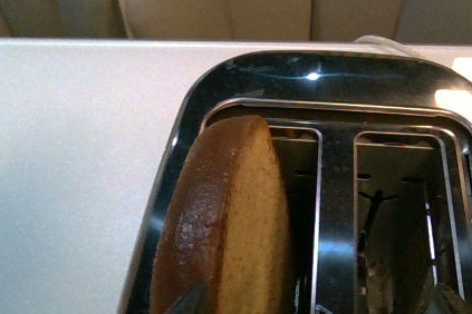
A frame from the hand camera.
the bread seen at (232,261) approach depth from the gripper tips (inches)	1
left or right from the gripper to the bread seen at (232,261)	left
